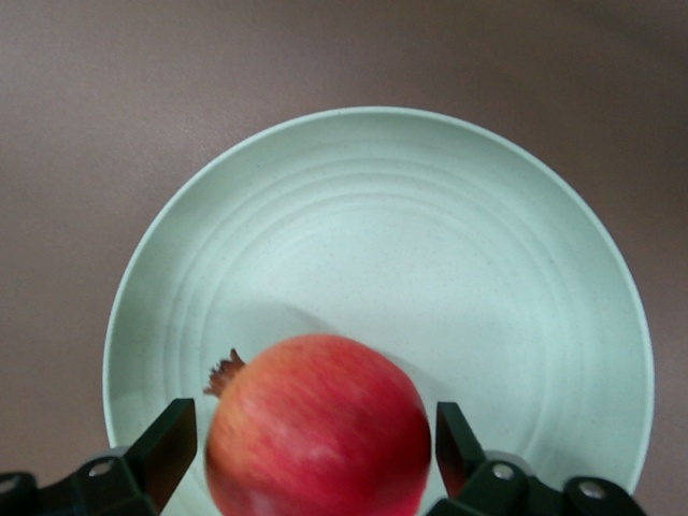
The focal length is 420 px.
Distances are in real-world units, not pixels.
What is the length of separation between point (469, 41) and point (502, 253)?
4.08 inches

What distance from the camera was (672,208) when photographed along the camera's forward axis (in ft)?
0.643

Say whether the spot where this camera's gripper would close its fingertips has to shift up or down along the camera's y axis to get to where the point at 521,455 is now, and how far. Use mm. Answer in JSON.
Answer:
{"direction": "down", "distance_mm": 30}

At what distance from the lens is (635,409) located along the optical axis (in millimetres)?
171

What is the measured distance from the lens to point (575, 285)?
7.16 inches

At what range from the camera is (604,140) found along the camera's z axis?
0.647 ft

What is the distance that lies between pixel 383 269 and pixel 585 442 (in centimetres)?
11.8

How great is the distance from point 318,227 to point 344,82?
0.237ft

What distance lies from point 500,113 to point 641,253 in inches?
3.72

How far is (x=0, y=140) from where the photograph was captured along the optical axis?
8.07 inches

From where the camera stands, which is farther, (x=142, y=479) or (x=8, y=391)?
(x=8, y=391)

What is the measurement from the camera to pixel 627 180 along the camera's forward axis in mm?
197

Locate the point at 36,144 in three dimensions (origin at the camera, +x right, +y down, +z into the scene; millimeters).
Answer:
(-154, -57, 204)

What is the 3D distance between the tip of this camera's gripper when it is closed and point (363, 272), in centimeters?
6.5

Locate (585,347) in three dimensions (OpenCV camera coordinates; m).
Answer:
(0.106, 0.039, 0.183)

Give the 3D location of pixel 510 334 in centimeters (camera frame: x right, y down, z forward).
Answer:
(7.5, 3.5, 19.1)

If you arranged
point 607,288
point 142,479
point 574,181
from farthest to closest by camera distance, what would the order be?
point 574,181
point 607,288
point 142,479

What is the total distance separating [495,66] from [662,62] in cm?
7.9

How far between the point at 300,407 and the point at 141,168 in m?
0.148

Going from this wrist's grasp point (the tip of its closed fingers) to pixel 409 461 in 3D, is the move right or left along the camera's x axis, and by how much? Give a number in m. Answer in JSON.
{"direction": "right", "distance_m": 0.030}

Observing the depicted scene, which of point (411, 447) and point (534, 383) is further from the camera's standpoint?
point (534, 383)

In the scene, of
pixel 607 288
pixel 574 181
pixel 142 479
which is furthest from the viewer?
pixel 574 181

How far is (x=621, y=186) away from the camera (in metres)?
0.197

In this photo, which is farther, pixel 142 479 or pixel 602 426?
pixel 602 426

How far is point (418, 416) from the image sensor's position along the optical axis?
0.138 metres

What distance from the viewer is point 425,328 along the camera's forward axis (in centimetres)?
19.3

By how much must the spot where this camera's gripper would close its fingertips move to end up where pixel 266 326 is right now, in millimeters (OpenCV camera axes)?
(-27, -29, 31)
